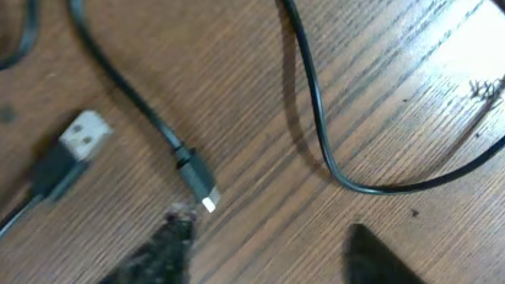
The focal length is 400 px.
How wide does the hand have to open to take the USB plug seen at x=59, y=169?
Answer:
0.013 meters
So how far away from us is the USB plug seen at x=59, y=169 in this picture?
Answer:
0.134 meters
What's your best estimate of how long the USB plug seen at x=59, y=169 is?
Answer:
0.034 meters
